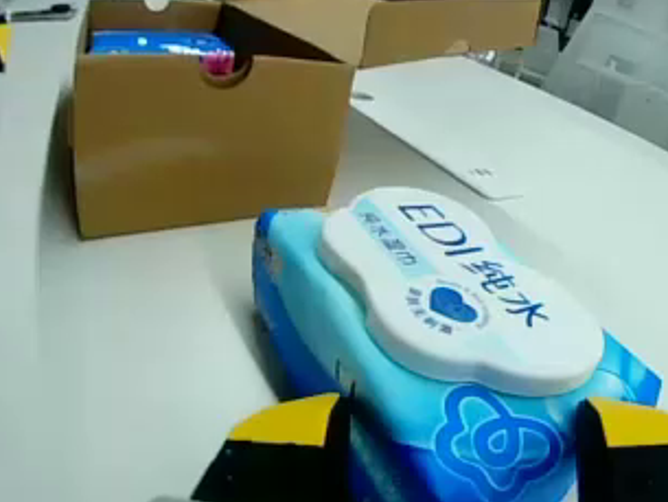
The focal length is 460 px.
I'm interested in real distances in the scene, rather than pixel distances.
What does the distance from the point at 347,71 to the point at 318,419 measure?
0.632 feet

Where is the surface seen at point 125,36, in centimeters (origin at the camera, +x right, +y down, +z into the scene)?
(-21.1, -19.0, 37.3)

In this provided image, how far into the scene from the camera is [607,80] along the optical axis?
2.971ft

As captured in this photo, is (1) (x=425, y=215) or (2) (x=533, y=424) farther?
(1) (x=425, y=215)

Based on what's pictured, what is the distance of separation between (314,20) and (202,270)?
238 mm

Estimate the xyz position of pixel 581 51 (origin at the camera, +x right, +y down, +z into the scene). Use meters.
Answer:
(0.612, -0.505, 0.960)

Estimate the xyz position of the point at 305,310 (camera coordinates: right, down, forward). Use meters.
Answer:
(-0.009, 0.018, 0.143)

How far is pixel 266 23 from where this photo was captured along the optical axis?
349 millimetres

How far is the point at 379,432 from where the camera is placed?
0.348 feet

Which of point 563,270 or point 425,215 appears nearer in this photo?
point 425,215

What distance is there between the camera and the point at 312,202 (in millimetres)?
281

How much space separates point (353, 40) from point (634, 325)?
262 mm

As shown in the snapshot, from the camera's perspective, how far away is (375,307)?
0.121 m

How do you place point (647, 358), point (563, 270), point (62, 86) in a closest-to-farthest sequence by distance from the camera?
point (647, 358)
point (563, 270)
point (62, 86)

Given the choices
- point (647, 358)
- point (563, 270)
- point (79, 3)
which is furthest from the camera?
point (79, 3)

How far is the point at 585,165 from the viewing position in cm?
49.0

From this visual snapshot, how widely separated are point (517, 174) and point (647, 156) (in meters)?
0.393

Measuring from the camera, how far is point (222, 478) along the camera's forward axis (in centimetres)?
8.1

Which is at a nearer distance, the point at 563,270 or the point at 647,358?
the point at 647,358

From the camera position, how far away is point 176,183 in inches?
8.99

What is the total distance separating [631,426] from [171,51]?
0.392 meters

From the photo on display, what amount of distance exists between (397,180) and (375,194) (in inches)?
7.34

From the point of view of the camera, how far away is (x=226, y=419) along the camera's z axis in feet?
0.507
